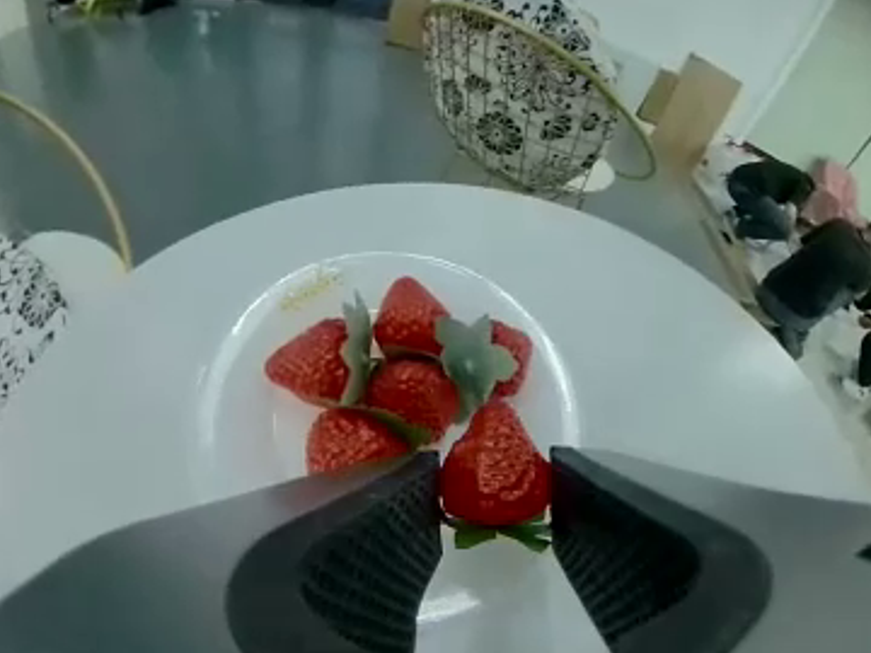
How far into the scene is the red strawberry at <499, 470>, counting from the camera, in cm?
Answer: Around 9.2 cm.
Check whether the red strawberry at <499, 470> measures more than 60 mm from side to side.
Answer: No.
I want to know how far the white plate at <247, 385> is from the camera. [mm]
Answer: Around 126 mm.
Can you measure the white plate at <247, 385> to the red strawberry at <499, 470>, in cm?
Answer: Around 10.4 cm.
